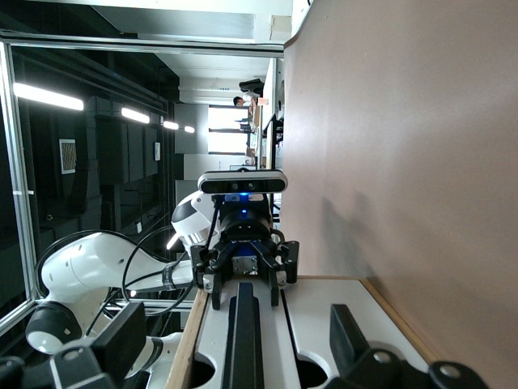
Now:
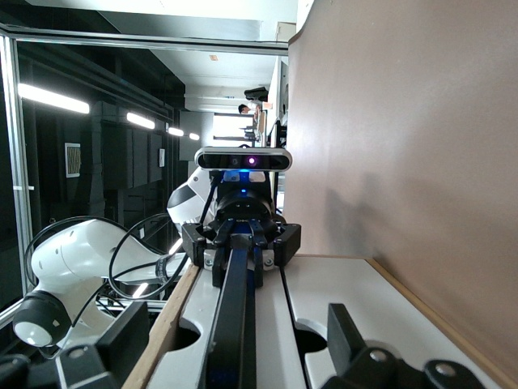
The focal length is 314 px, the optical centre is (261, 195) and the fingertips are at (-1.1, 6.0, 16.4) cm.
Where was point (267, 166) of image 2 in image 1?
[265, 189]
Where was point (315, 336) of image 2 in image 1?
[315, 367]
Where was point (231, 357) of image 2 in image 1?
out of view
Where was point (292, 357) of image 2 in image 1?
out of view
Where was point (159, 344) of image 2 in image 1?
[180, 382]
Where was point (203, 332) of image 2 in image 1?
[217, 368]
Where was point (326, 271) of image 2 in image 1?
[323, 294]
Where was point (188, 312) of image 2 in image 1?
[202, 346]
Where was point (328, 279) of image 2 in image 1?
[325, 302]
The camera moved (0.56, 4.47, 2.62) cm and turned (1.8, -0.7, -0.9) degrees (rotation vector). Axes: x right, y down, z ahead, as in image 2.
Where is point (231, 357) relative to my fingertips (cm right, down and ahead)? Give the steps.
Match in image 1: out of view, so can't triangulate
Depth ≈ 12.5 cm
Right of the camera = (x - centre x) × depth / focal length = (231 - 261) × 12.5 / 314 = -1.2 cm
Down from the camera = (y - centre y) × depth / focal length = (357 - 195) × 12.5 / 314 = 6.4 cm
From the fingertips = (right, down, depth) - fingertips = (-1.2, 6.4, 12.5) - (-1.1, 6.0, 16.4) = (-0.1, 0.4, -3.9) cm
Would the fingertips close on that exact spot? maybe
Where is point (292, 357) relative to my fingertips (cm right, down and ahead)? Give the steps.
Match in image 1: out of view, so can't triangulate
Depth ≈ 17.7 cm
Right of the camera = (x - centre x) × depth / focal length = (292 - 261) × 17.7 / 314 = 1.7 cm
Down from the camera = (y - centre y) × depth / focal length = (357 - 195) × 17.7 / 314 = 9.1 cm
From the fingertips = (right, down, depth) - fingertips = (1.7, 9.1, 17.7) - (-1.1, 6.0, 16.4) = (2.8, 3.1, 1.3) cm
Would the fingertips close on that exact spot? no
